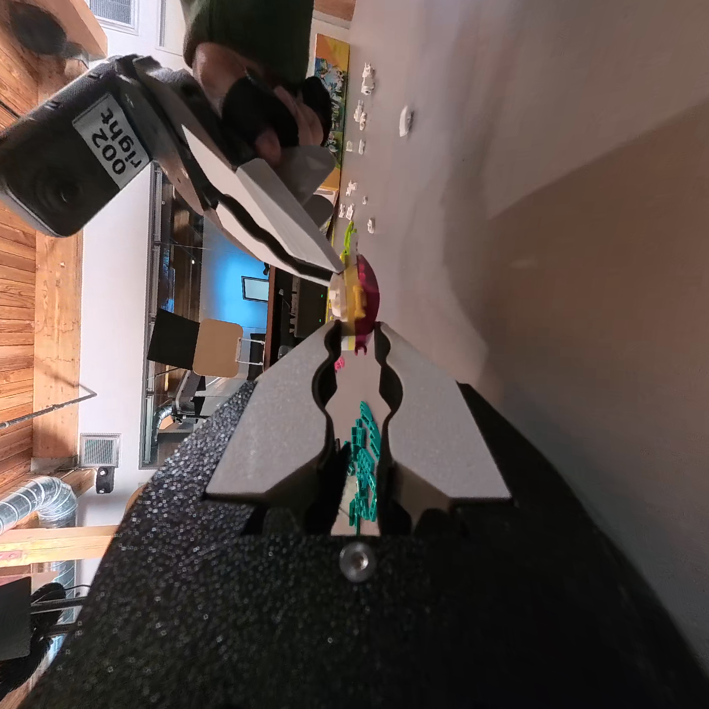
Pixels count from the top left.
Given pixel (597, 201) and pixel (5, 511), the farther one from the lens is pixel (5, 511).
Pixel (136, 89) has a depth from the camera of 15cm.
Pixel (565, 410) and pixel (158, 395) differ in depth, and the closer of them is pixel (565, 410).
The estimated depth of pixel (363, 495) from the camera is 25cm.
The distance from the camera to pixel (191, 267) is 373cm.
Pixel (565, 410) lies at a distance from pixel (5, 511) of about 346cm.
